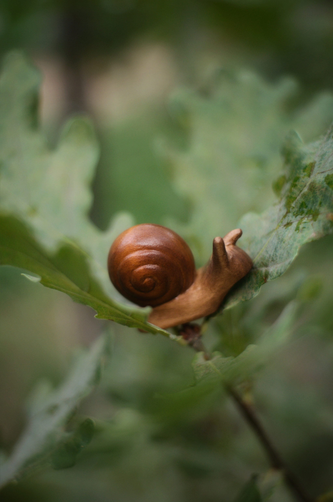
Question: What's the actual width across the snail shell @ 151,264?
Answer: 2.7 centimetres

Question: how long is the thing, the wooden snail figurine @ 174,272
Answer: 4.2 centimetres

